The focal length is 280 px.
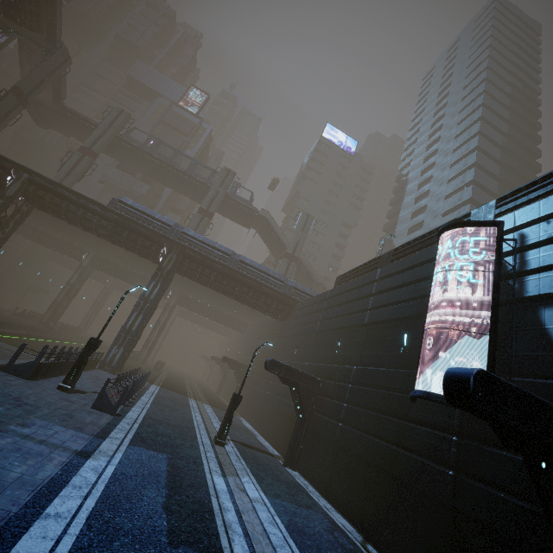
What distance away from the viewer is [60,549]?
4.30 metres

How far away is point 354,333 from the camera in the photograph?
53.1 ft

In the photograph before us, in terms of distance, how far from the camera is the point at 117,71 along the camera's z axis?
2731 inches

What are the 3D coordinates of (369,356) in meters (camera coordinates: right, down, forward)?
(4.71, 4.05, 14.01)

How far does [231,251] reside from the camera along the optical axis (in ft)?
90.1

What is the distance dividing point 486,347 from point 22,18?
50367 mm

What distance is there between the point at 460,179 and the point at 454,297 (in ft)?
111

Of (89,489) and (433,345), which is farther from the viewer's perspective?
(433,345)

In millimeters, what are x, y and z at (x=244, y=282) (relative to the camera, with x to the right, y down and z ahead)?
(-3076, 632, 26969)

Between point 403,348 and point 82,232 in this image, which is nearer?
point 403,348

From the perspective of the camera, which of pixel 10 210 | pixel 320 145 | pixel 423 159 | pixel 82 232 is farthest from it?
pixel 320 145

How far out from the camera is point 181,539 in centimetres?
566

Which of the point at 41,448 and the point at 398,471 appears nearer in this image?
the point at 41,448

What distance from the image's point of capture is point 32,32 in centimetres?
3216

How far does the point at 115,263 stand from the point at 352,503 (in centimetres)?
4470

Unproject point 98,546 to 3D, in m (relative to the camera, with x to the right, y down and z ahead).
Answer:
(-2.98, 4.53, 4.64)

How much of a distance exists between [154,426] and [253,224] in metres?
38.6

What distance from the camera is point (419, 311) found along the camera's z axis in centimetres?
1193

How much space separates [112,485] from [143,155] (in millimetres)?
43685

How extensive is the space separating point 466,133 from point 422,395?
1803 inches

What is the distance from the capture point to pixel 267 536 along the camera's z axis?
7.20 meters

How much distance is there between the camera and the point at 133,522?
18.3ft

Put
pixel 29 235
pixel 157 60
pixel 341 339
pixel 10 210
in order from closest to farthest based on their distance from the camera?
1. pixel 341 339
2. pixel 10 210
3. pixel 29 235
4. pixel 157 60
